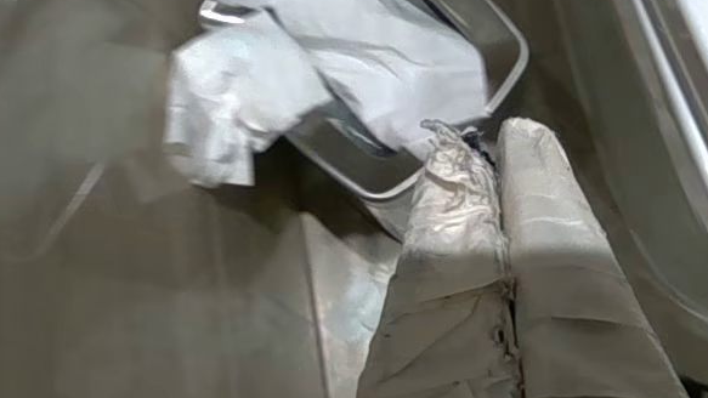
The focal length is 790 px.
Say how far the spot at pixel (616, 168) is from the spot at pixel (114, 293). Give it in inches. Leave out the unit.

22.6

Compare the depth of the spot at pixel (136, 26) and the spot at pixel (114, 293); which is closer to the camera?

spot at pixel (114, 293)

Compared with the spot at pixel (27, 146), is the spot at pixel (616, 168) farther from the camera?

Yes

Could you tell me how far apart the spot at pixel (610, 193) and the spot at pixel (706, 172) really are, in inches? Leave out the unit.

16.8

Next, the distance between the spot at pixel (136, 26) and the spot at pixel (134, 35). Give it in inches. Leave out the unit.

0.4

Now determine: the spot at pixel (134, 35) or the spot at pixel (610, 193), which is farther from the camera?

spot at pixel (610, 193)

